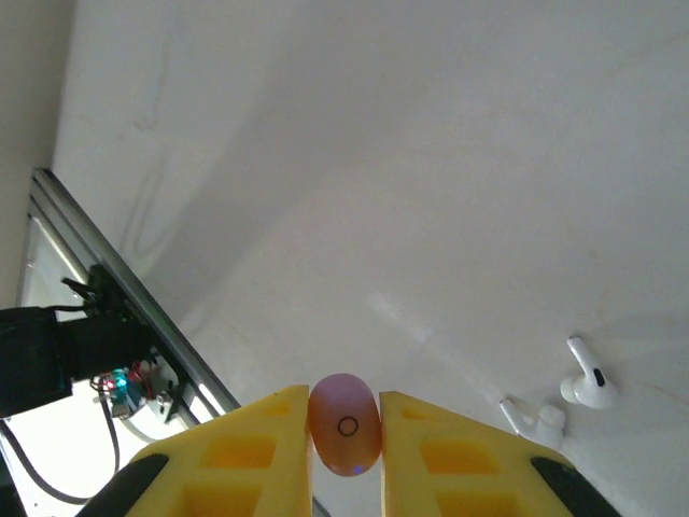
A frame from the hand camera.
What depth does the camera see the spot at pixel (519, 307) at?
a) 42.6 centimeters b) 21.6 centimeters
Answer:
b) 21.6 centimeters
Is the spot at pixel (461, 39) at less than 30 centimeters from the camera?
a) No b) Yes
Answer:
b) Yes
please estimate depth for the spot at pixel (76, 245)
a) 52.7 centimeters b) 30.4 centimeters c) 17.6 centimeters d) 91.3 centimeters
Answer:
a) 52.7 centimeters
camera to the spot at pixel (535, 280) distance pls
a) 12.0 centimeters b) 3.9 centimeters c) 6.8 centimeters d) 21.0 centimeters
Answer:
d) 21.0 centimeters
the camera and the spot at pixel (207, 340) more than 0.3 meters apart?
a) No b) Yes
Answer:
b) Yes
